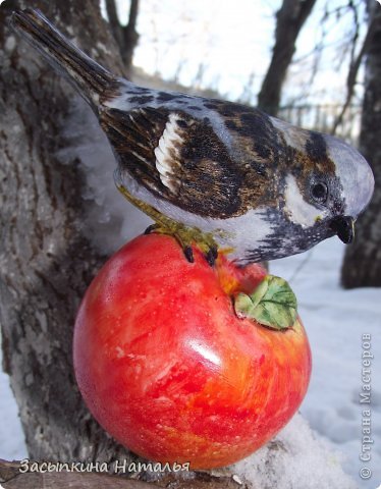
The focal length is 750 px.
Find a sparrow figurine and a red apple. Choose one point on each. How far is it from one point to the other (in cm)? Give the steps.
Sparrow figurine: pixel (216, 161), depth ≈ 27.0 cm
Red apple: pixel (184, 357), depth ≈ 24.2 cm
Offset in the image plane ≈ 6.7 cm
Depth offset = 27.0 − 24.2 = 2.8 cm
Distance = √(offset in the image plane² + depth offset²) = √(6.7² + 2.8²) = 7.3 cm
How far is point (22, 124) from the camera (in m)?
0.33
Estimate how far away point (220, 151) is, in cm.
27.0
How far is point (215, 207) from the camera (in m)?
0.27
